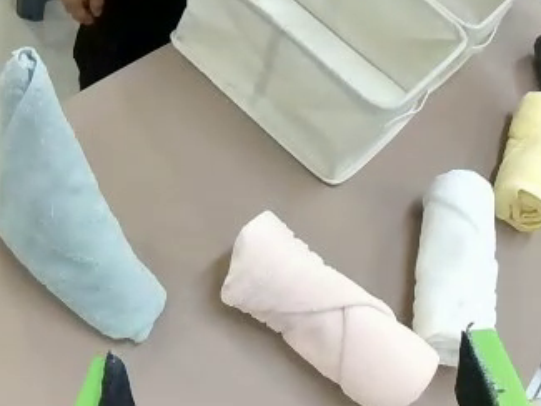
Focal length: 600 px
the spot at x=20, y=75-to-pink roll seen at x=325, y=311 depth gap = 154 millimetres
depth at the teal cone seen at x=59, y=203 = 449 millimetres
distance from the spot at x=483, y=252 to the pink roll seen at x=325, y=311 = 210 millimetres
the spot at x=158, y=355 depth from viewpoint = 549 millimetres
the spot at x=158, y=355–the teal cone seen at x=59, y=203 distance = 185 millimetres
the spot at x=200, y=57 range from camera = 684 millimetres
